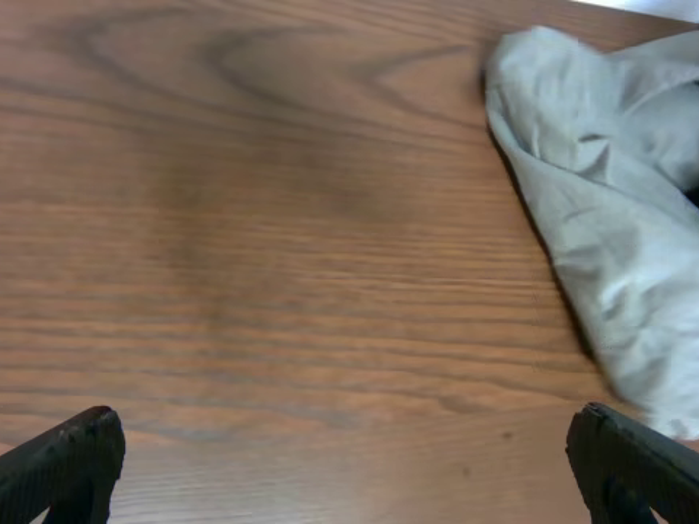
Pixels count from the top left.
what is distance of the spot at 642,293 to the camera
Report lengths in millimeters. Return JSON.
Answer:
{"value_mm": 329}
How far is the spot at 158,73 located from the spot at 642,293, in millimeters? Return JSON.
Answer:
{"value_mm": 365}
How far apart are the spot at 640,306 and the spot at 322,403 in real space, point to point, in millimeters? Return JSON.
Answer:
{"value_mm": 230}
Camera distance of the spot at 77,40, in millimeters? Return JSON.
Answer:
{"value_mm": 305}
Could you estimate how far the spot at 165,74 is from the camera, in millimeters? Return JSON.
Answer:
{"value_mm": 316}
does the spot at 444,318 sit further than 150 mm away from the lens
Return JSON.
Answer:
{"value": true}
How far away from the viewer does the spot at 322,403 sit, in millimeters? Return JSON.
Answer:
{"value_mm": 298}
